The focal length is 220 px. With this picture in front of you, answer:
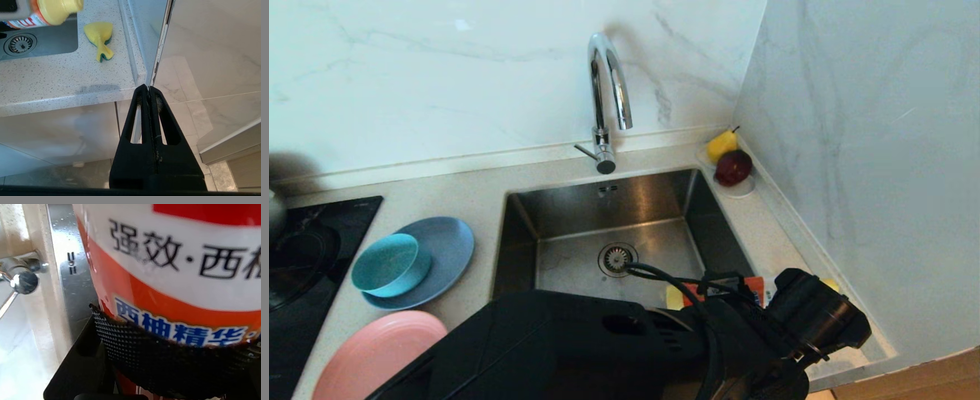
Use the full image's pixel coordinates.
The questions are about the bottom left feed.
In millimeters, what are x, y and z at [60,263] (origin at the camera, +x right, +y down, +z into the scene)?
(-139, -78, 458)

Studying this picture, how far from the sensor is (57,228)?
1.377ft

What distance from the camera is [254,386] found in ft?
0.24

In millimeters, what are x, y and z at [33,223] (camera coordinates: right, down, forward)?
(-186, -153, 441)

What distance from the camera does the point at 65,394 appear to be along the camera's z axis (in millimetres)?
76

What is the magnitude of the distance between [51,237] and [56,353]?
0.38 metres

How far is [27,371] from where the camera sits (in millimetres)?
661

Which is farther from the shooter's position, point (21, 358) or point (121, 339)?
point (21, 358)

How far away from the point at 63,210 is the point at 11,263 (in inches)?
5.37

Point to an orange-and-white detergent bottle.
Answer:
[198,261]

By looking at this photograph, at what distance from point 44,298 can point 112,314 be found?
54.5 cm

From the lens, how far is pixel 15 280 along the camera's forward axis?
1.305ft

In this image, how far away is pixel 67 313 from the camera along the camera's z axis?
521mm

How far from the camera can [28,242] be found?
48.4 centimetres

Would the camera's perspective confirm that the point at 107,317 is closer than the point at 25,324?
Yes

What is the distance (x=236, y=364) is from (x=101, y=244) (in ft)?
0.18

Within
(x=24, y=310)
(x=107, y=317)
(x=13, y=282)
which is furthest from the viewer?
(x=24, y=310)

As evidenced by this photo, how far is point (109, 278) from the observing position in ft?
0.20
